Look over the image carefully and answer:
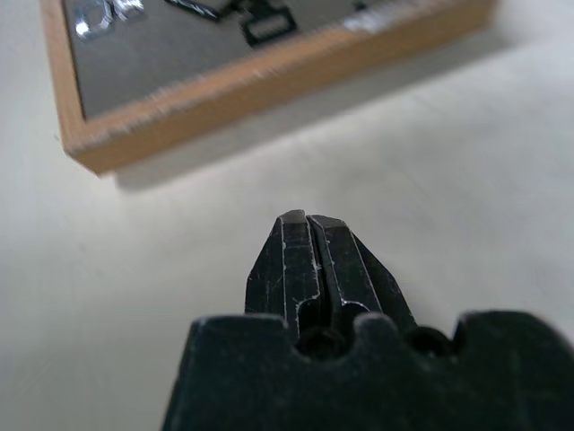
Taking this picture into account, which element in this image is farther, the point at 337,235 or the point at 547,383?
the point at 337,235

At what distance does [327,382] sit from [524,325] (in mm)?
36

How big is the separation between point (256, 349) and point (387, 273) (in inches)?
1.22

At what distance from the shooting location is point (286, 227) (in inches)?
3.23

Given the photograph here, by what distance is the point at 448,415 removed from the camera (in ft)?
0.171

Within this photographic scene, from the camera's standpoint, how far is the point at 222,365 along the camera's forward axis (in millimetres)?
54

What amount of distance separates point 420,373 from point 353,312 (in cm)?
1.5

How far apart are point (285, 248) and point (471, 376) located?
0.040 meters

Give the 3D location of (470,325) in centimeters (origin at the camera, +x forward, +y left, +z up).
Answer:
(6.2, -3.3, -1.9)

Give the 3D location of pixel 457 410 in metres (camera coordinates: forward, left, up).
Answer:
(0.053, -0.026, -0.030)

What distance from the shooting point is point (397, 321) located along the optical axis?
63 millimetres

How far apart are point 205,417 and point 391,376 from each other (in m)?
0.029

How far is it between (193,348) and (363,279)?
34 millimetres

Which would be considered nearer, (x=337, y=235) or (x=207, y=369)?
(x=207, y=369)

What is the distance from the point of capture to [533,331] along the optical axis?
0.060 metres

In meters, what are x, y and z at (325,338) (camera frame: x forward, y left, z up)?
(0.067, -0.008, -0.024)

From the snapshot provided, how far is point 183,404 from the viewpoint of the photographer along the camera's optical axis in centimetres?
5.1

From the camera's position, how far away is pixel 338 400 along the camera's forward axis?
0.053 meters

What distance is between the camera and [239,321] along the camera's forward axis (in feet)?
0.194

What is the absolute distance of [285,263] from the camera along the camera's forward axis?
7.3 cm
